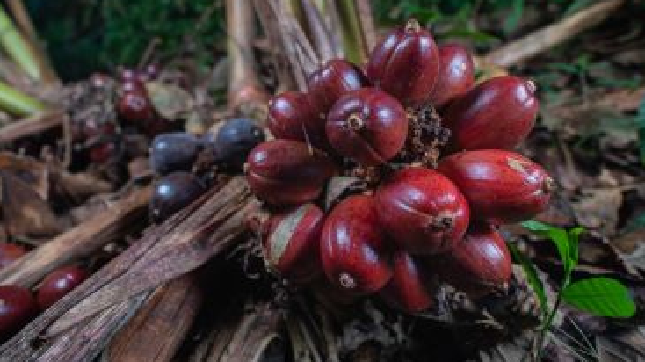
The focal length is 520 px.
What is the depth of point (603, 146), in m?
0.266
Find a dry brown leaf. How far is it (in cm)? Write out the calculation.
Position in the image: (25, 197)
Endpoints: (9, 153), (39, 236)
Span in pixels = √((39 - 9)² + (236 - 153)²) = 88 px
Real span ≈ 4.6 cm
Distance from the camera = focal length × real span / span in pixels = 520 × 4.6 / 88 = 27.2 cm
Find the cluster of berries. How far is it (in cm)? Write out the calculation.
Position in the image: (398, 173)
Endpoints: (264, 225), (531, 127)
Span in pixels = √((531 - 264)² + (225 - 127)²) = 284 px
Real span ≈ 9.0 cm
Distance from the camera = focal length × real span / span in pixels = 520 × 9.0 / 284 = 16.5 cm
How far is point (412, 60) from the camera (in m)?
0.167
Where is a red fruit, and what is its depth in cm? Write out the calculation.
Position in the image: (500, 185)
Endpoints: (438, 166), (549, 199)
Span in pixels = √((549 - 438)² + (199 - 166)²) = 116 px
Real span ≈ 3.5 cm
Distance from the camera = focal length × real span / span in pixels = 520 × 3.5 / 116 = 15.7 cm
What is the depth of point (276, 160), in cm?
17.7
